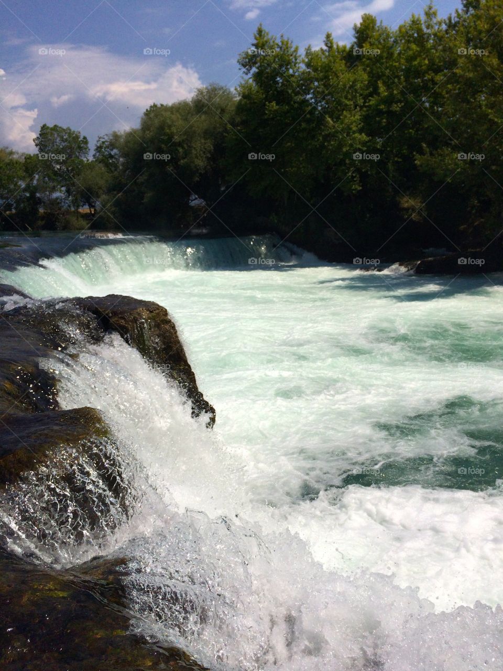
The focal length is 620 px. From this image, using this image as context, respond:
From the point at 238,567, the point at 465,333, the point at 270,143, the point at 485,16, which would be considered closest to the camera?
the point at 238,567

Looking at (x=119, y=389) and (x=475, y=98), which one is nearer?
(x=119, y=389)

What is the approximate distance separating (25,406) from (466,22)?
19.4 m

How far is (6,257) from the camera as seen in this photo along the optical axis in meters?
14.4

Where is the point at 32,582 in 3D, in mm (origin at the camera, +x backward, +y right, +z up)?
(-2781, -982, -1104)

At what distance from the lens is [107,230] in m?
29.3

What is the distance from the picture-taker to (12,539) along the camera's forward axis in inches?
130

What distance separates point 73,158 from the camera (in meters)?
36.8

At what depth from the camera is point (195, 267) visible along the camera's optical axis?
21.4 m

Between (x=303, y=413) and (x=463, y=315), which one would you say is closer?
(x=303, y=413)

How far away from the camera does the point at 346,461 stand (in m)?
6.09

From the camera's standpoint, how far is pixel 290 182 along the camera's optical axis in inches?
960

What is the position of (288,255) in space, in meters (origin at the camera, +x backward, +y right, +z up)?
(-25.22, 1.50, 3.24)

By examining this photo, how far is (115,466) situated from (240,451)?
8.38ft

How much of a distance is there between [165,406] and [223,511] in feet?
4.99

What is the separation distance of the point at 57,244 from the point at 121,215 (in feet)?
44.2

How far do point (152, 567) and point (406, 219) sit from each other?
22100 mm

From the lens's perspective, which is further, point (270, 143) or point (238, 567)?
point (270, 143)

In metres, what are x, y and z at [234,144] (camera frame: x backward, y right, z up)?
(-25.77, -0.68, 7.92)

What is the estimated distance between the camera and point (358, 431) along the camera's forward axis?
6.79 metres

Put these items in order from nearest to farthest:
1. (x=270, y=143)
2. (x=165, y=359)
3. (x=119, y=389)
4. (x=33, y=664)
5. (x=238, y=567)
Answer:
1. (x=33, y=664)
2. (x=238, y=567)
3. (x=119, y=389)
4. (x=165, y=359)
5. (x=270, y=143)

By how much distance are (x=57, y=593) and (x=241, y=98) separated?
25.6 metres

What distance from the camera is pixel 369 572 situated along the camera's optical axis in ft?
13.4
